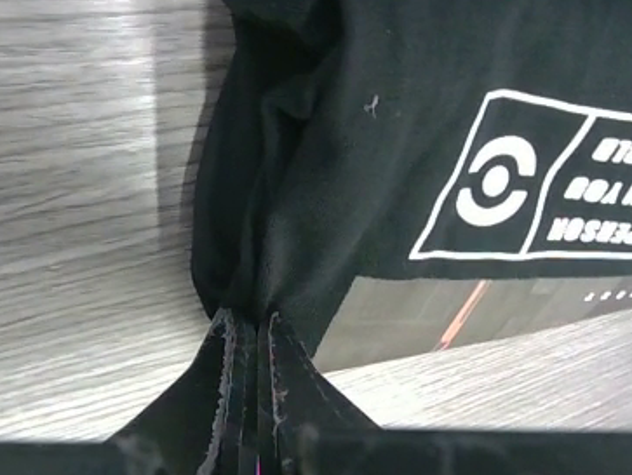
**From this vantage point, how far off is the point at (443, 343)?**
176 mm.

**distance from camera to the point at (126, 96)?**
127 mm.

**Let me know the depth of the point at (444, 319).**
168 mm.

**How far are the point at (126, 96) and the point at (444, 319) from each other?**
91 mm.

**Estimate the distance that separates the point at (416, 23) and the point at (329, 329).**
67 mm.

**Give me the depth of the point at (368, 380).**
200 mm.

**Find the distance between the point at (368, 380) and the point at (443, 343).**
33 mm.

